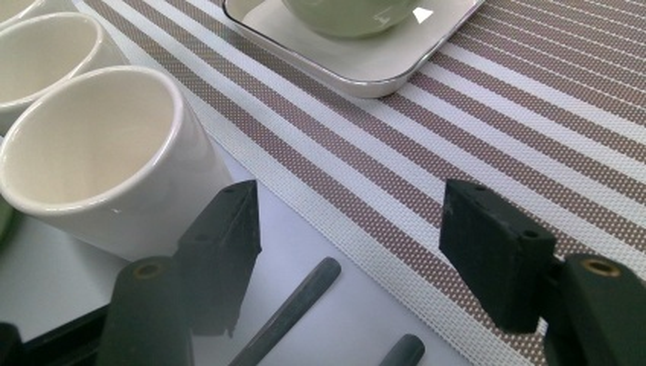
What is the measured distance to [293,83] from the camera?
0.684 feet

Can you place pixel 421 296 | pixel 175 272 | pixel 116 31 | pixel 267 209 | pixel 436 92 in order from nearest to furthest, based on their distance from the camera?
pixel 175 272 < pixel 421 296 < pixel 267 209 < pixel 436 92 < pixel 116 31

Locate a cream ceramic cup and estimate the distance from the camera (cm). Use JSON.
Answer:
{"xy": [98, 153], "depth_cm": 13.8}

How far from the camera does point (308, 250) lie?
15.3cm

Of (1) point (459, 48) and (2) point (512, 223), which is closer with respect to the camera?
(2) point (512, 223)

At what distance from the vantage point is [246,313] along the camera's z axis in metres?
0.14

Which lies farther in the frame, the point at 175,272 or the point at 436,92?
the point at 436,92

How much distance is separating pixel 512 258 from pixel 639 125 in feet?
0.53

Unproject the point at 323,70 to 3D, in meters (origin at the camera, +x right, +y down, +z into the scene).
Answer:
(0.001, -0.062, 0.185)

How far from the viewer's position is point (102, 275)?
0.515 ft

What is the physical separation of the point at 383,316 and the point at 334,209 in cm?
5.3

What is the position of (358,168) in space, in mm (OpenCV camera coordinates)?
(19, -7, 172)

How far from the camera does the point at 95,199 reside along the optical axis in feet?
0.31

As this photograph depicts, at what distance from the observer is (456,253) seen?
9.3 centimetres

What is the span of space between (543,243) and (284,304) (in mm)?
104

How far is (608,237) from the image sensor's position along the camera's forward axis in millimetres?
142

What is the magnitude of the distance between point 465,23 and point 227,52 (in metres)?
0.16

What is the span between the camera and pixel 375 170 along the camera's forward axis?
170 mm
